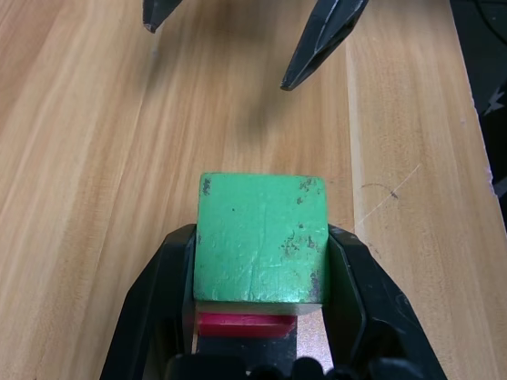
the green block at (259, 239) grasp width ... 3.9 cm.
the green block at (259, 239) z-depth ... 10.7 cm.
